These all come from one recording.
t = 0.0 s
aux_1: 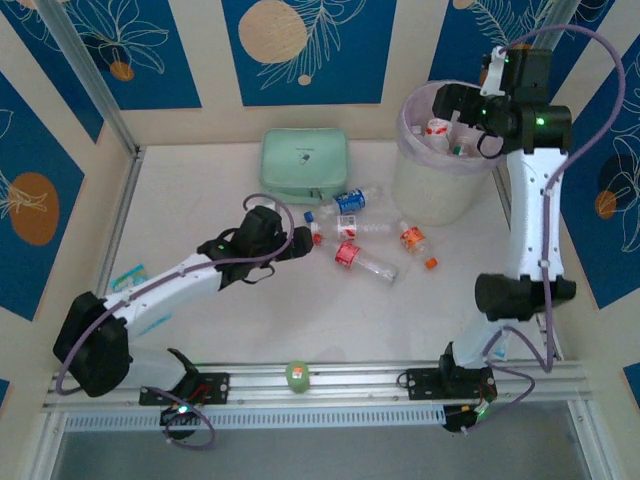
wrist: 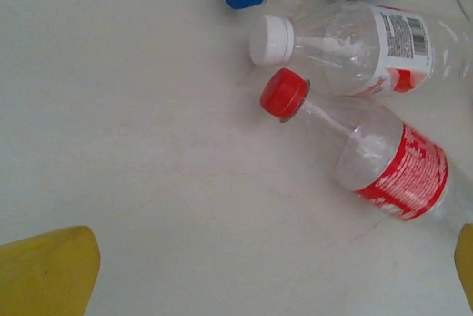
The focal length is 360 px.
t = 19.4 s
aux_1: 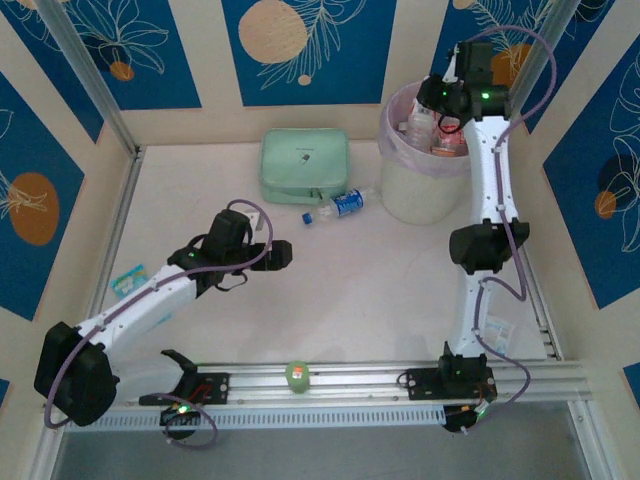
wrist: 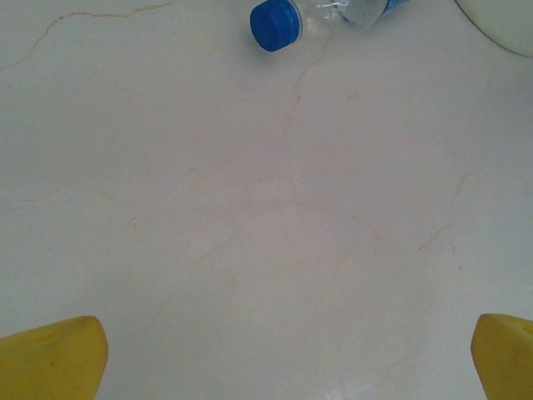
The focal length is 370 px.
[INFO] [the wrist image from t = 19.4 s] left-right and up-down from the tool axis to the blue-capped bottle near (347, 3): 4.5 cm right, then 8.5 cm up
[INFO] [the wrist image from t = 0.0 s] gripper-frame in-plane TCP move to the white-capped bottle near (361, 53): 5.6 cm right, then 0.6 cm up
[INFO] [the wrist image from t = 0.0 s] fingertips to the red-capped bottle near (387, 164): 14.5 cm
